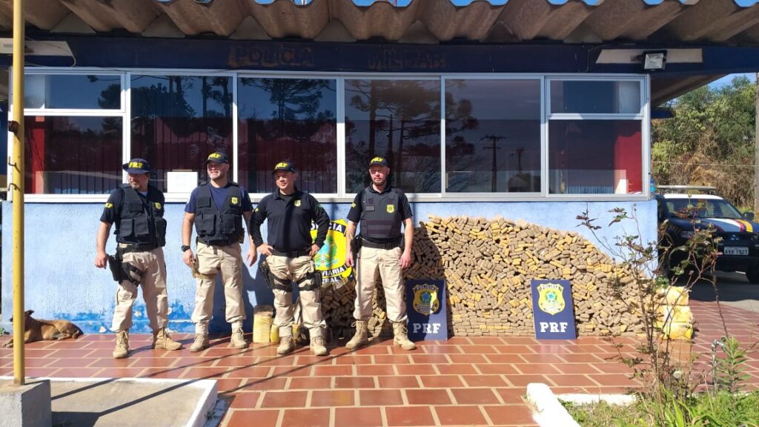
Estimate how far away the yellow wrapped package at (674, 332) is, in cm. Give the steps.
Edge pixels: (662, 331), (693, 331)
Actual span ≈ 34.0 cm
Apparent span = 693 - 662 = 31 px
Focal length ≈ 510 px
Depth = focal length * actual span / apparent span = 510 * 34.0 / 31 = 559.4 cm
